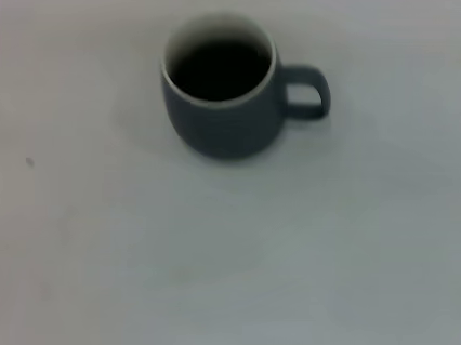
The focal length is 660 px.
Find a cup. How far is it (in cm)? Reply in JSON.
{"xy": [226, 79], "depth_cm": 52.5}
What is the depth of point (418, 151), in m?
0.555
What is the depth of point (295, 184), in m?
0.541
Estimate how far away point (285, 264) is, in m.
0.519
